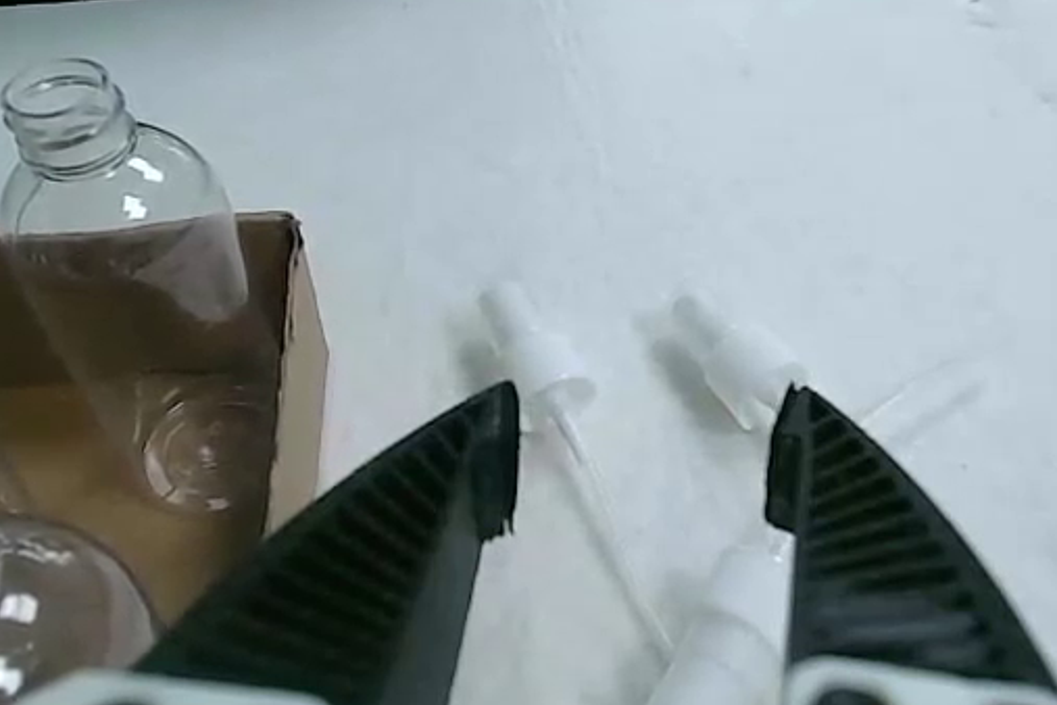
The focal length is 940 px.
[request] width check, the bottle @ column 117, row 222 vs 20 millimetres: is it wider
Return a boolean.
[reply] true
